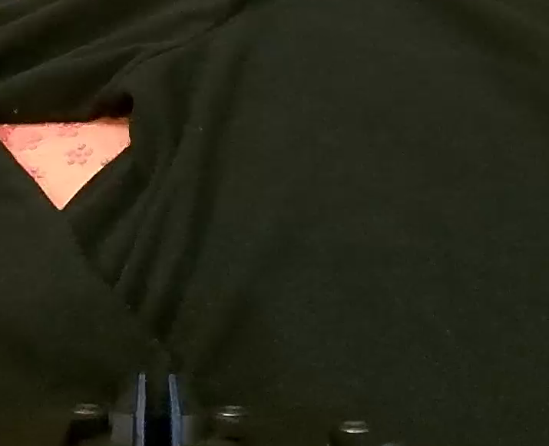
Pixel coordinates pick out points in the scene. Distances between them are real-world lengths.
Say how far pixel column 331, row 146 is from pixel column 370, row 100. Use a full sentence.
A straight line from pixel column 331, row 146 to pixel column 370, row 100 would be 3.1 centimeters long.

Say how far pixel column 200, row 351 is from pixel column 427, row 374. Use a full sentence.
A straight line from pixel column 200, row 351 to pixel column 427, row 374 would be 7.0 centimeters long.

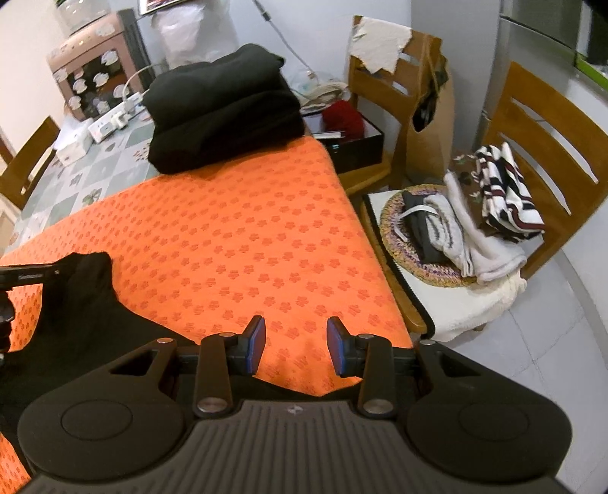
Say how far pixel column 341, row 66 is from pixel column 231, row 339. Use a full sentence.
A straight line from pixel column 341, row 66 to pixel column 231, row 339 would be 123.7 centimeters long.

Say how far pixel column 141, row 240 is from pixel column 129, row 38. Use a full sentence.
A straight line from pixel column 141, row 240 to pixel column 129, row 38 would be 71.6 centimeters long.

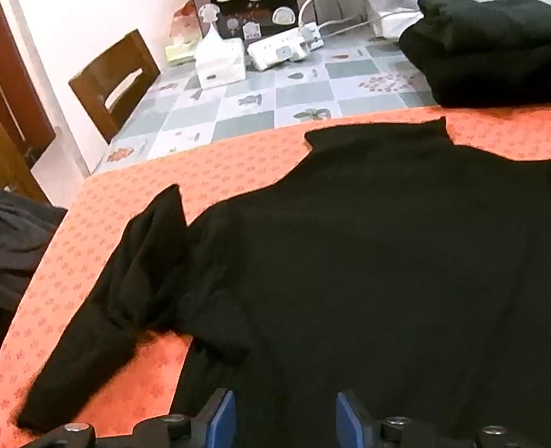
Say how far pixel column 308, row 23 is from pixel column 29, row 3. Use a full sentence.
A straight line from pixel column 308, row 23 to pixel column 29, row 3 would be 86.7 centimeters long.

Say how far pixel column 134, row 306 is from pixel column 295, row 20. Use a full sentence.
A straight line from pixel column 134, row 306 to pixel column 295, row 20 would be 86.2 centimeters long.

